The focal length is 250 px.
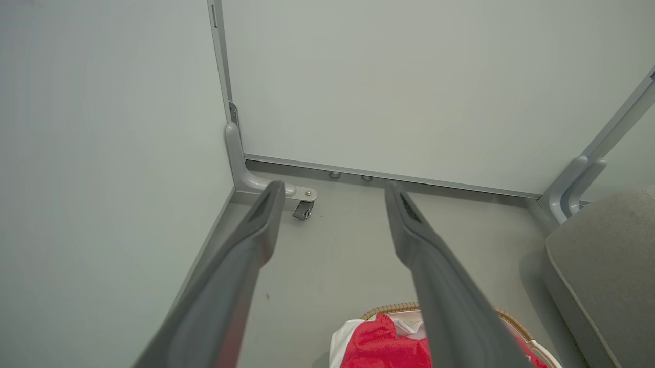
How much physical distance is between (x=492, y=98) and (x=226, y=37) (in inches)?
24.14

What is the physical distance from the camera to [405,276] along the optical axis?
588mm

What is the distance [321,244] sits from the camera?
63.0 cm

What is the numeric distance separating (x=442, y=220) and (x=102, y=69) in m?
0.791

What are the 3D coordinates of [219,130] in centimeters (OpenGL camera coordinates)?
(-21.7, 9.1, -49.8)

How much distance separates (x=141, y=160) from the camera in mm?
295

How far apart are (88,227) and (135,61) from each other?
0.590 feet

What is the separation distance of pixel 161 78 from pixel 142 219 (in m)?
0.180

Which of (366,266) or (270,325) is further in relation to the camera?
(366,266)

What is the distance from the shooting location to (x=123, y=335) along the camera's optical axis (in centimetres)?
29.6

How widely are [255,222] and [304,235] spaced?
57.4cm

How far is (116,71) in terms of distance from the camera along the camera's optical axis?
240 millimetres

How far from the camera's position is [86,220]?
231 mm

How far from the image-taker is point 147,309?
340 mm

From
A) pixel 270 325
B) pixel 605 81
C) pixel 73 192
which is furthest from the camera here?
pixel 605 81

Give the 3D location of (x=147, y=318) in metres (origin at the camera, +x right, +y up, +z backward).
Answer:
(-0.258, -0.202, -0.343)

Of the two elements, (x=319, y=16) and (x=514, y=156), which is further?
(x=514, y=156)

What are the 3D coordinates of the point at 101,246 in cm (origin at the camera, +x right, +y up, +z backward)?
(-23.9, -7.4, -25.3)

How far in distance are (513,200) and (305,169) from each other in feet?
2.387

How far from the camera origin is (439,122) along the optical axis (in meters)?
0.629

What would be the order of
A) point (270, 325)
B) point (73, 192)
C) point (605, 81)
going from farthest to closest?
point (605, 81) > point (270, 325) > point (73, 192)

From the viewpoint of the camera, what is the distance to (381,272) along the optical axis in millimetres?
590
